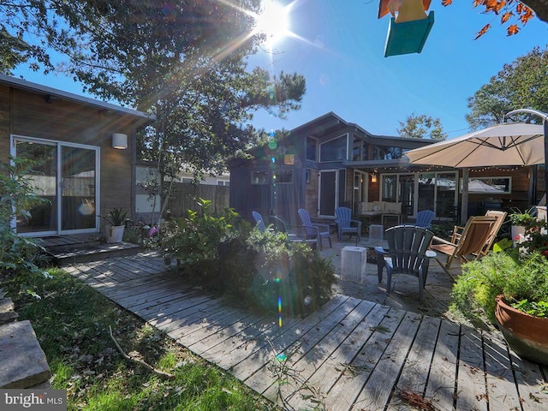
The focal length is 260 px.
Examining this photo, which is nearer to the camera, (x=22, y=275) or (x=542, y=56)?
(x=22, y=275)

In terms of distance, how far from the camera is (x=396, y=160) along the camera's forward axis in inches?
326

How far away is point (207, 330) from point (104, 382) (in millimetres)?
822

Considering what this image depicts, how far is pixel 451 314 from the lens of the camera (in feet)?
9.25

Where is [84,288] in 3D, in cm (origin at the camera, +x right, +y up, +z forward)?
(-231, -101, 316)

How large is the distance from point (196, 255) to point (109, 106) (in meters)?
4.19

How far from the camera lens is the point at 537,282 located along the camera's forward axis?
6.77ft

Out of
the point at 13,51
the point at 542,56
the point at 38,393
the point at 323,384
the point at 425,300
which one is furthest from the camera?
the point at 542,56

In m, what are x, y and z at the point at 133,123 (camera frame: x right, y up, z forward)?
(-3.43, 1.99, 6.31)

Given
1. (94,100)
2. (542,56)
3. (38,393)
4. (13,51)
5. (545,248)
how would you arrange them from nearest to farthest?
1. (38,393)
2. (545,248)
3. (94,100)
4. (13,51)
5. (542,56)

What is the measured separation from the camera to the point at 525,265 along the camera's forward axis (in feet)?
7.46

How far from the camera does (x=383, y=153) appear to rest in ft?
37.5

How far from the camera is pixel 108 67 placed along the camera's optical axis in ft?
27.5

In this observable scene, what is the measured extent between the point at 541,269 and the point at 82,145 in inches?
288

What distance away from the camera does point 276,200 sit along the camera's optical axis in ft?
32.8

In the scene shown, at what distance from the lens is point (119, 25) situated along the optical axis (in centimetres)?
604

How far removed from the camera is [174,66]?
752 cm

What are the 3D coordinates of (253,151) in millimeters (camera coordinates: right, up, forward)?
(-848, 2162, 10461)

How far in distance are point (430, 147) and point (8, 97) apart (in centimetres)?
757

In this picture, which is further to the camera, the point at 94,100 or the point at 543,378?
the point at 94,100

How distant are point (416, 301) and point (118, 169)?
6480 mm

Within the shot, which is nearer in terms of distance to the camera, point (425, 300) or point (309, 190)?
point (425, 300)

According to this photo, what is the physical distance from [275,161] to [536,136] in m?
7.18
